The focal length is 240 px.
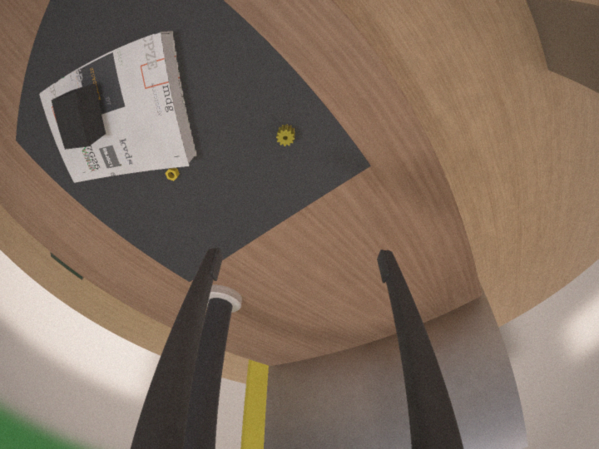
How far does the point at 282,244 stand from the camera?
38.6cm

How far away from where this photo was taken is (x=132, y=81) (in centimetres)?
18.4

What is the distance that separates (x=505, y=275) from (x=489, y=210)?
3.547 ft

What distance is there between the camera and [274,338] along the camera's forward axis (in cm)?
67.4

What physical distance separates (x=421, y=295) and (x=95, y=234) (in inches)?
29.08

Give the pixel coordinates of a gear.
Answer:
[287, 132]

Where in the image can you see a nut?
[170, 175]

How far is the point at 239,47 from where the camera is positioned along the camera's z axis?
0.638 feet

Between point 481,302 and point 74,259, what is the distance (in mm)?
1130

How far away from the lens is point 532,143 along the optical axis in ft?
2.754

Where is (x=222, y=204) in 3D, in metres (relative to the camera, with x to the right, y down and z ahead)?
(-0.109, -0.029, 0.332)

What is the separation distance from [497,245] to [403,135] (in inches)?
69.86

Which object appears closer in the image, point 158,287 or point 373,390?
point 158,287

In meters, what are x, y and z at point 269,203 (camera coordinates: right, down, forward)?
(-0.042, -0.029, 0.331)

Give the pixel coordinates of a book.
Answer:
(130, 111)

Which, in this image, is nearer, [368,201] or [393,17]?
[368,201]

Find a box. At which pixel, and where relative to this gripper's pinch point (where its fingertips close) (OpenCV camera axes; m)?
(79, 117), offset (-0.239, -0.131, 0.046)

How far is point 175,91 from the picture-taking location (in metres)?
0.210

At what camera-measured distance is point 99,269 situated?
474 mm

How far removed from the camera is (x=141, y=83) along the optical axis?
0.614ft

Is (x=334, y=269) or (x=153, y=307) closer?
(x=334, y=269)
